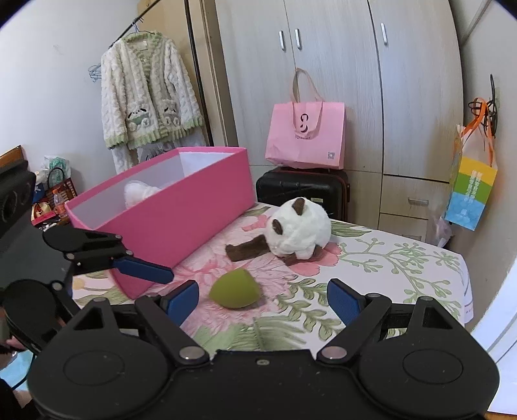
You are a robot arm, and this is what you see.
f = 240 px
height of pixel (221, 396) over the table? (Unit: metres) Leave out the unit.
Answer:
0.149
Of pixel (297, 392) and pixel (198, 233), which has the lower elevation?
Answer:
pixel (198, 233)
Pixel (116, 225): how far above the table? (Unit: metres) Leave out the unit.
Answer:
0.100
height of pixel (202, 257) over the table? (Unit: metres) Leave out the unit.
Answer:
0.000
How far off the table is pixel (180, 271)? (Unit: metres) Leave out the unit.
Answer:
0.000
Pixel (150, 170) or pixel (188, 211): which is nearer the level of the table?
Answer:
pixel (188, 211)
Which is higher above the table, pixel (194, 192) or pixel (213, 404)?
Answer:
pixel (213, 404)
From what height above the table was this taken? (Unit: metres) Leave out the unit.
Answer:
0.198
